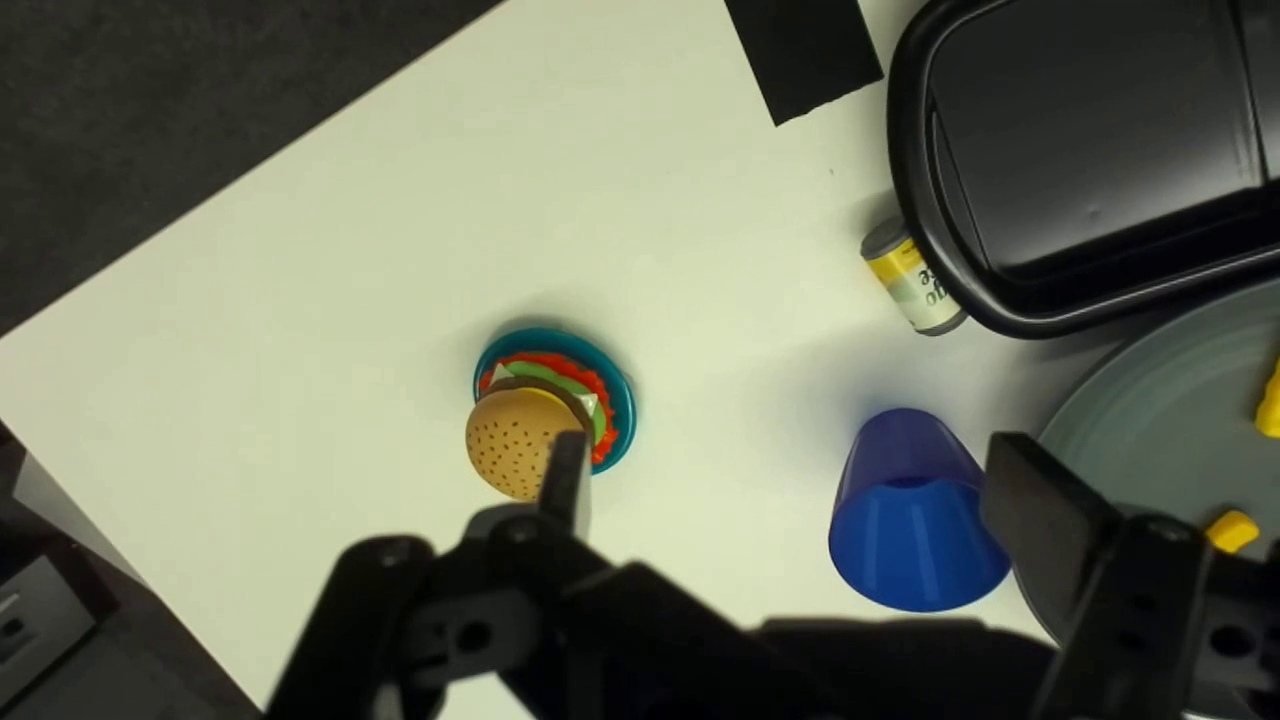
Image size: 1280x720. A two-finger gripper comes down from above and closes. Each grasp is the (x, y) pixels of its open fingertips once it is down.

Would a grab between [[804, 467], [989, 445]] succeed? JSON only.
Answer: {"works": true}

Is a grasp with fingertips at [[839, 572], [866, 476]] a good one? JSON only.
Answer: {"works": false, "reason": "finger_hits_object"}

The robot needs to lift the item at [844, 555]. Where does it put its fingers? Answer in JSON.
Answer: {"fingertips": [[811, 522], [970, 442]]}

